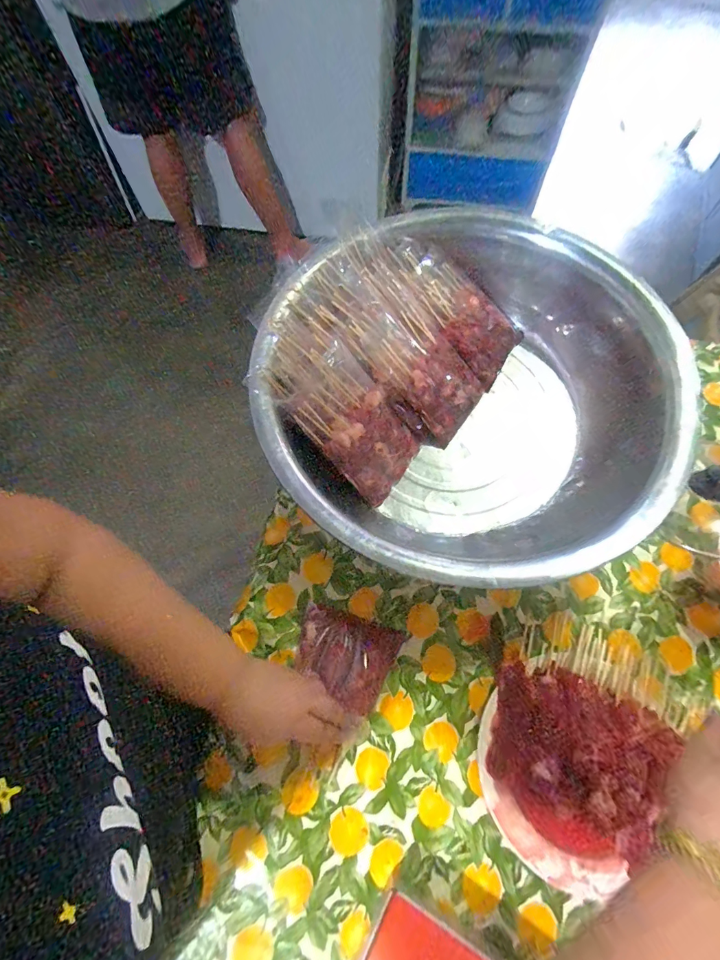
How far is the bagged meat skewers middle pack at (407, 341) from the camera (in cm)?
65.2
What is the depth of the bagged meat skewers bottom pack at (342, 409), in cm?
61.1
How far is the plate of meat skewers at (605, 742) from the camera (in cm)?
48.6
